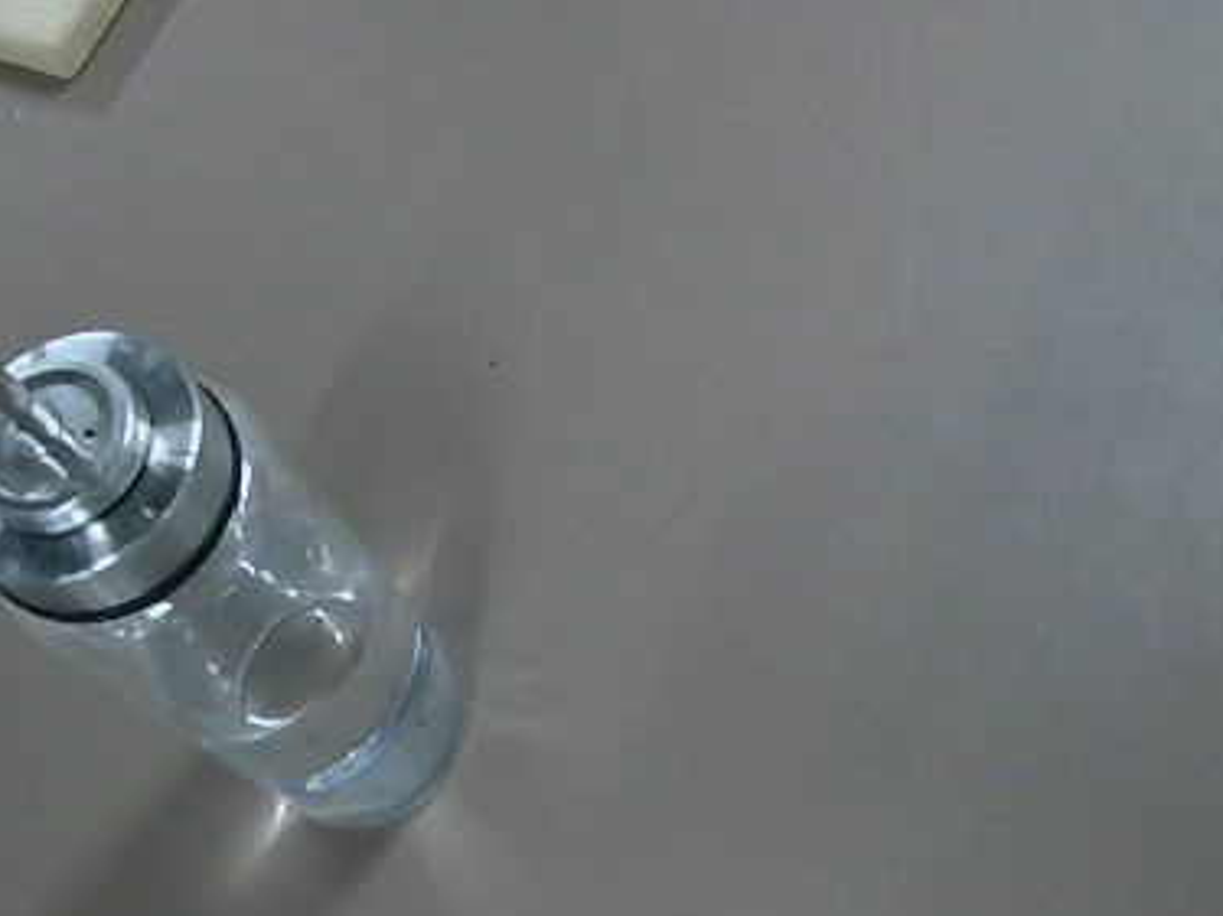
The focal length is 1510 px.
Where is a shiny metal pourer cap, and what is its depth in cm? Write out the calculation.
Position in the image: (92, 461)
Edge pixels: (14, 602), (61, 336)
Apparent span = √((61 - 14)² + (602 - 336)²) = 270 px
Real span ≈ 4.9 cm
Depth = focal length × real span / apparent span = 1510 × 4.9 / 270 = 27.4 cm
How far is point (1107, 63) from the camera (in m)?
0.455
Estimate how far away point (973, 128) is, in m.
0.454
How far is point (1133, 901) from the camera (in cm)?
36.0
